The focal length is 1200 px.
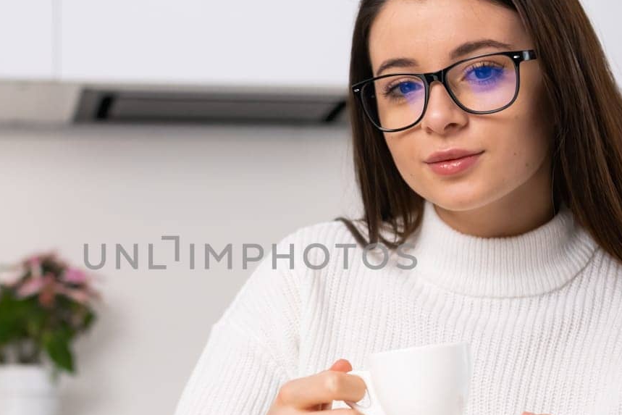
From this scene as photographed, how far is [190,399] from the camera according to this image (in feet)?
4.11

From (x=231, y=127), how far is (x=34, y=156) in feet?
1.52

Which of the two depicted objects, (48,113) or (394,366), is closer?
(394,366)

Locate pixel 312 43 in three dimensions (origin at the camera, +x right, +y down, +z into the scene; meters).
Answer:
(0.00, -0.34, 2.48)

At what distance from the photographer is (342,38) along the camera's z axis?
2.49 m

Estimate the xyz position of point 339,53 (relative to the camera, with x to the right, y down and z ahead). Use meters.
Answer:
(0.06, -0.32, 2.49)

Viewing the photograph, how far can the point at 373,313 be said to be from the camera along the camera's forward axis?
4.41 ft

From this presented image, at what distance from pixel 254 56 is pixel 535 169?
4.13 ft

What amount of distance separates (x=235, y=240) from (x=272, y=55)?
516 millimetres

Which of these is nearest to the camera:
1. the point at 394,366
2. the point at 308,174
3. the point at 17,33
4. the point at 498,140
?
the point at 394,366

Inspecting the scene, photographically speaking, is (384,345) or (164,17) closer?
(384,345)

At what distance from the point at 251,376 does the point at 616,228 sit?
42 cm

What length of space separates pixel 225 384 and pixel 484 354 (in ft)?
0.91

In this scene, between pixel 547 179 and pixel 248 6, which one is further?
pixel 248 6

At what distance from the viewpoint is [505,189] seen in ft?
4.10

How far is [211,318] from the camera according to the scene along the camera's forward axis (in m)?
2.75

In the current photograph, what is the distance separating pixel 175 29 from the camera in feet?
7.97

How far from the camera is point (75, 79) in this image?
2379 mm

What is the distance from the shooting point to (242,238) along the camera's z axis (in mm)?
2795

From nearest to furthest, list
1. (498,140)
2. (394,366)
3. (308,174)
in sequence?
1. (394,366)
2. (498,140)
3. (308,174)

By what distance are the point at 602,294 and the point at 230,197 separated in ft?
5.16

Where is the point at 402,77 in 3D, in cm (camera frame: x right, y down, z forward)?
(9, -13, 124)

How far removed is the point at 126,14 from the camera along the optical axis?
7.93 feet
